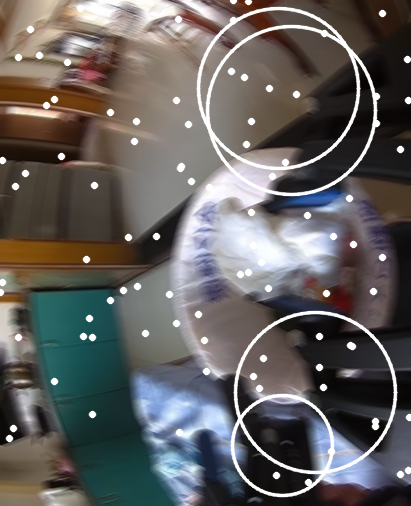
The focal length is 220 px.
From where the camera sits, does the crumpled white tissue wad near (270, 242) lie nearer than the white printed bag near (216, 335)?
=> Yes.
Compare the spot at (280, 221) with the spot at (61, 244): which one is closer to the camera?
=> The spot at (280, 221).
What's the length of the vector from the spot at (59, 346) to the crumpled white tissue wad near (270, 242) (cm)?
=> 174.1 cm.
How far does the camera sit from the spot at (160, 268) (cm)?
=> 126.9 cm.
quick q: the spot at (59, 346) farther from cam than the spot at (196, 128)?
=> Yes.
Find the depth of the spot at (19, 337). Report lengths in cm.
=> 132.5 cm.
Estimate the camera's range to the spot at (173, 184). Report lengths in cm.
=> 120.9 cm.
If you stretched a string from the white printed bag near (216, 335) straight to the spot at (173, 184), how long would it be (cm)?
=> 105.2 cm.
